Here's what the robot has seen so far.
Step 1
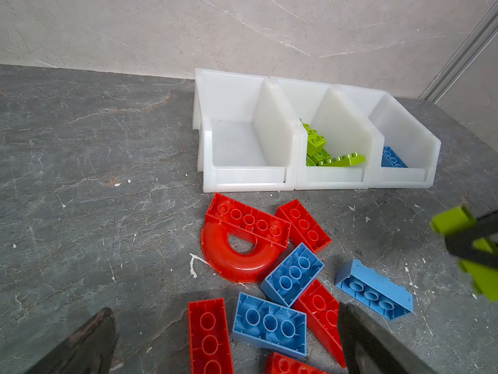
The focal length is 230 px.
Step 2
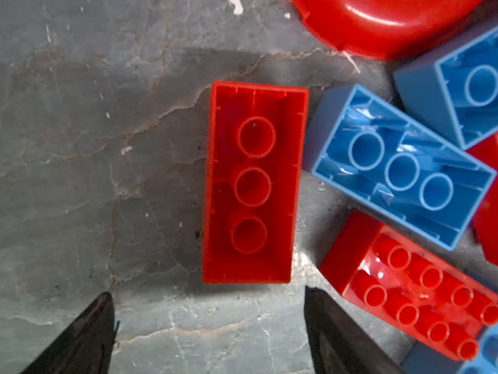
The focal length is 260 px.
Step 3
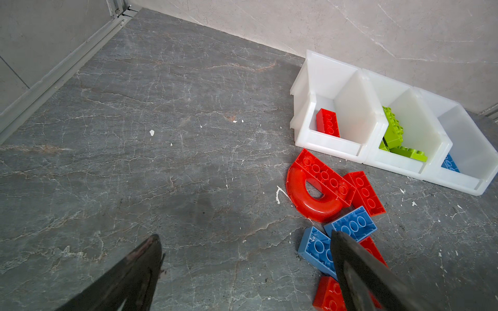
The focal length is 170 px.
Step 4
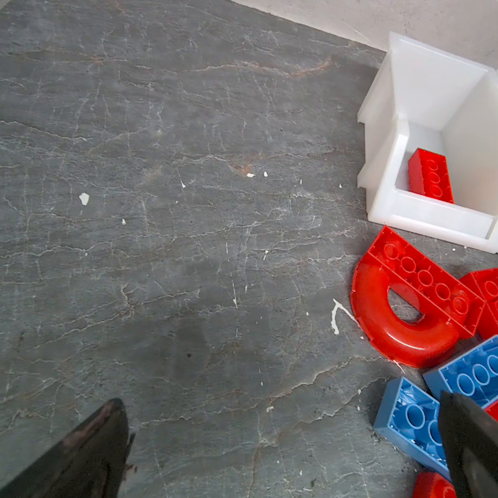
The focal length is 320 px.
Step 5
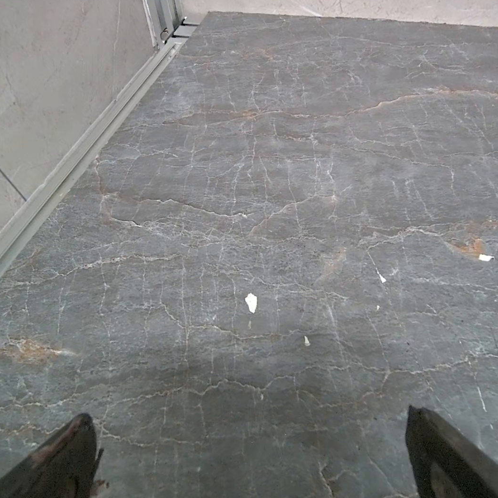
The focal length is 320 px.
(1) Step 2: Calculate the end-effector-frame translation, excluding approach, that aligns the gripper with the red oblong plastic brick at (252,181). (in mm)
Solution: 15 right, then 41 up
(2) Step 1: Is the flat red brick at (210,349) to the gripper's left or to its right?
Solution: left
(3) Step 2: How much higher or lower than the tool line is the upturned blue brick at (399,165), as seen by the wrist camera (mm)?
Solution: 43 up
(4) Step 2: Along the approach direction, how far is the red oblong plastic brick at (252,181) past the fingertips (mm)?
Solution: 17
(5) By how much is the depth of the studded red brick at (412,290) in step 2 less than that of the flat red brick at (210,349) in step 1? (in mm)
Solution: 80
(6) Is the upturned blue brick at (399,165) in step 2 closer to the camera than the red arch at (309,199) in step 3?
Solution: Yes
